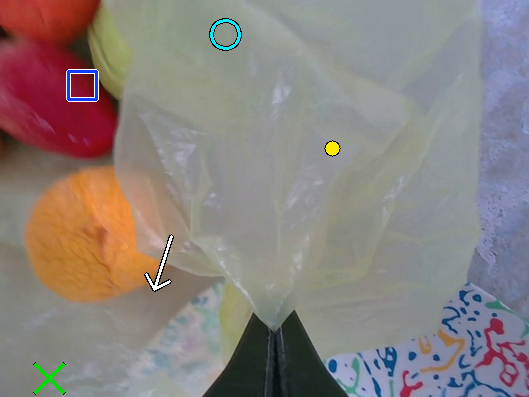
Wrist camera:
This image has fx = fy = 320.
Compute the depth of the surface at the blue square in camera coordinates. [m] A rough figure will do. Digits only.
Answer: 0.18
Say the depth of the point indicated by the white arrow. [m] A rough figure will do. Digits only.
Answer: 0.18
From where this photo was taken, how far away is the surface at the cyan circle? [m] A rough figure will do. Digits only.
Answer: 0.20
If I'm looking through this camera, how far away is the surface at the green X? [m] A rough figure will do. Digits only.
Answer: 0.17
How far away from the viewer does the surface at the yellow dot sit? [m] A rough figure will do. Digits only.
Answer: 0.18
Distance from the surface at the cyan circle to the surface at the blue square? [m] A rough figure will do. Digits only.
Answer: 0.09
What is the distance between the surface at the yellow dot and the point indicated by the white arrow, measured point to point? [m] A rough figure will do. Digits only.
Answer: 0.13
